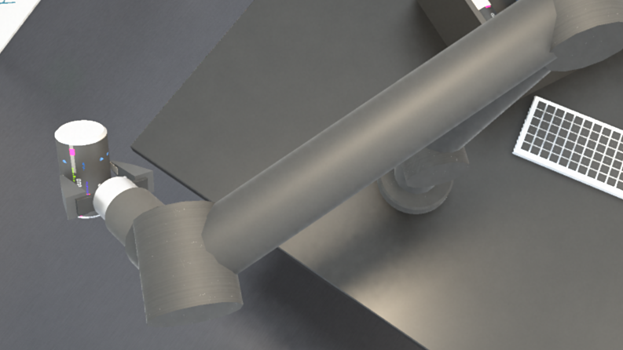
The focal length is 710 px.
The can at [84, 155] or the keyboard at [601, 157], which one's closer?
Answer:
The can
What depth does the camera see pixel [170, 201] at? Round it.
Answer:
7 feet
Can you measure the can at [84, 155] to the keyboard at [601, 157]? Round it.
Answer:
3 feet
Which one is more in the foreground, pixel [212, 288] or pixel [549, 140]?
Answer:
Pixel [212, 288]
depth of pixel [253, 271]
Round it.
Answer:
7 feet
